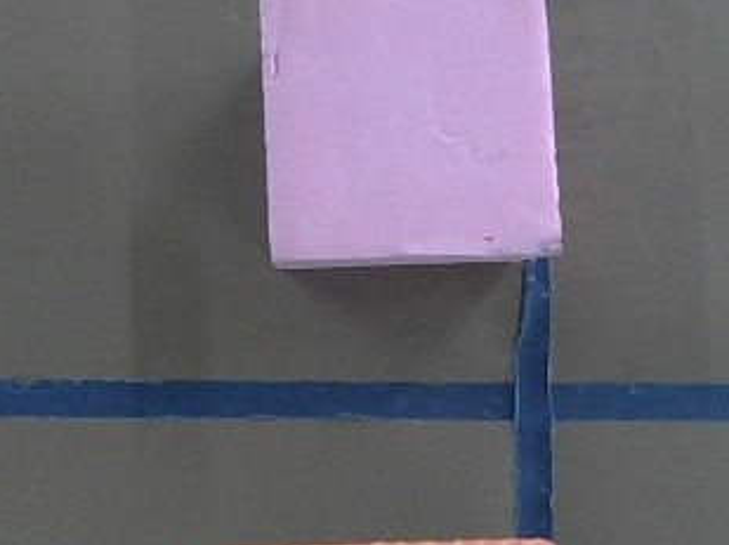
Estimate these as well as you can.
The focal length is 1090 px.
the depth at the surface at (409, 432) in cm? Approximately 28.9 cm.
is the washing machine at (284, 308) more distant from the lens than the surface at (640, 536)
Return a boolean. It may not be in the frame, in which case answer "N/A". N/A
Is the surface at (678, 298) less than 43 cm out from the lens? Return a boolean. true
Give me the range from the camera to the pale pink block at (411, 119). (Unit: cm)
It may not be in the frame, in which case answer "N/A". Looks like 23.4 cm.
